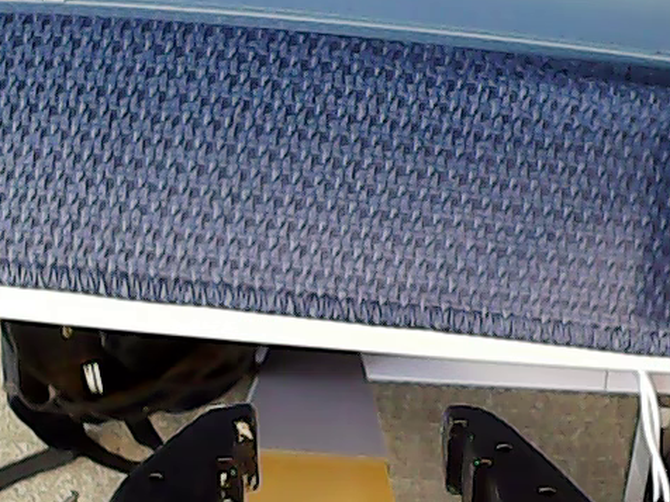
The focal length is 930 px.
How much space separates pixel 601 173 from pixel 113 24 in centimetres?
16.4

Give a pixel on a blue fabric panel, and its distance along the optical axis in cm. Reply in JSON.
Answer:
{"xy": [301, 156], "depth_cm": 29.6}

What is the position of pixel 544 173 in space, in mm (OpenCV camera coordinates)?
(68, -25, 297)

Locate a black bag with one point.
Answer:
[118, 373]

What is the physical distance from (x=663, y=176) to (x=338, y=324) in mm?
118

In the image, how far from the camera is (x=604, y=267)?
30.2cm

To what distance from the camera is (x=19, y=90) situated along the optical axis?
0.294 meters

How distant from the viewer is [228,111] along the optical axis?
29.5 centimetres

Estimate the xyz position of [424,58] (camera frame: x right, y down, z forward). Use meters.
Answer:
(0.028, -0.062, 0.294)

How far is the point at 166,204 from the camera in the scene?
298mm

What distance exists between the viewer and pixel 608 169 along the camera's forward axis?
0.976 feet

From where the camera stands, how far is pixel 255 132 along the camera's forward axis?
0.295 metres

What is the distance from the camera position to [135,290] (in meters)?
0.303

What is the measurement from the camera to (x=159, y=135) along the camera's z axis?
0.969 feet

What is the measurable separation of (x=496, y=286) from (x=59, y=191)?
0.145 meters

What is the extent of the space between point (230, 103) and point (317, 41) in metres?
0.034
